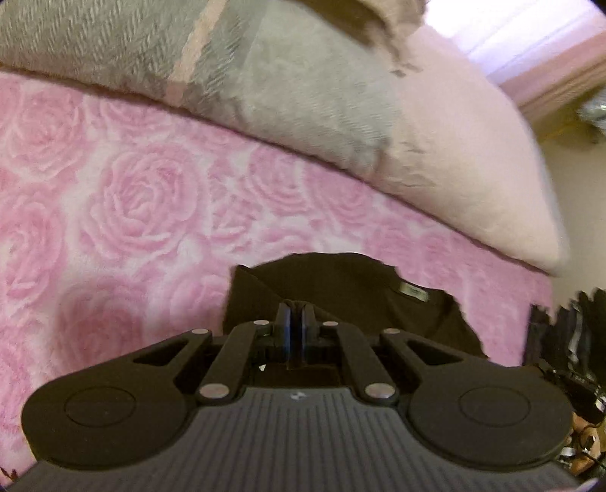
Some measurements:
In camera coordinates, the spot at [316, 285] has a depth of 30.4 cm.
In camera coordinates, the spot at [503, 76] has a depth of 103.2 cm.
In camera coordinates, the spot at [85, 183] has a depth of 21.2 cm.
In camera coordinates, the spot at [278, 78] has a depth of 26.4 cm.
In camera coordinates, the spot at [441, 204] has a depth of 40.7 cm.
In camera coordinates, the spot at [500, 73] has a depth of 103.1 cm.
